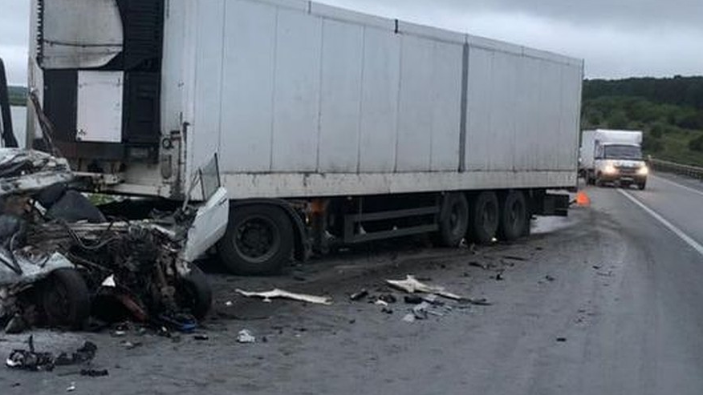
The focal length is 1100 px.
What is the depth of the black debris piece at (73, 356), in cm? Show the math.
Endpoints: (56, 365), (97, 346)
True size ~ 34.0 cm
Size in the image = sqrt((97 - 56)**2 + (365 - 346)**2) = 45 px
Depth = focal length * true size / size in the image = 1100 * 34.0 / 45 = 831.1 cm
